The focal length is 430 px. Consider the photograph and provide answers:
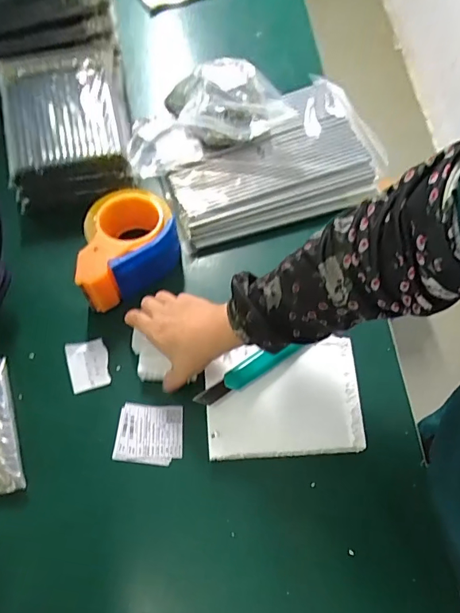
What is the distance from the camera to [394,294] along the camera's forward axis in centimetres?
35.2

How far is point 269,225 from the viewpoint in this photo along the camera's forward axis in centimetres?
61.7

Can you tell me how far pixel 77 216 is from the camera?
25.64 inches

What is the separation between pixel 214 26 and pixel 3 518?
2.598ft

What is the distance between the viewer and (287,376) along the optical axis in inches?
18.97

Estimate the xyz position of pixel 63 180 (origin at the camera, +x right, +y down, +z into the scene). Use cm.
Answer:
(-20.9, -13.4, 62.1)

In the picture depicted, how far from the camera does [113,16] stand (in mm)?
710

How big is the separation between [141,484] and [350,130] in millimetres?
533

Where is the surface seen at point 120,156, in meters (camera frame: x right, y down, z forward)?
(-0.133, -0.159, 0.612)

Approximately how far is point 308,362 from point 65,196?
0.385 m

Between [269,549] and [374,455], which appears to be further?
[374,455]

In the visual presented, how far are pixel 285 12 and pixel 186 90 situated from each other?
10.35 inches

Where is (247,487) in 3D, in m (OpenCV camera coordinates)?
(0.019, 0.200, 0.429)

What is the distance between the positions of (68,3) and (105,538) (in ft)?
2.145

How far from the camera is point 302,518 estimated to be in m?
0.407

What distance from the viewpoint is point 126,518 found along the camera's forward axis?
417mm

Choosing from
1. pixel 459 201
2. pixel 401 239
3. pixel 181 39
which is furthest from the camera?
pixel 181 39

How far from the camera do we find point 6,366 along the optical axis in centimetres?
51.3

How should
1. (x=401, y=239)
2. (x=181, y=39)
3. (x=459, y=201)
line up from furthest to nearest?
(x=181, y=39) → (x=401, y=239) → (x=459, y=201)

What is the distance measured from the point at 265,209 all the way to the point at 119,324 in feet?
0.784

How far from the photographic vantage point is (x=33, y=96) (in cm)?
64.8

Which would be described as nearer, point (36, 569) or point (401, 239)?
point (401, 239)

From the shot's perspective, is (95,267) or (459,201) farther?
(95,267)
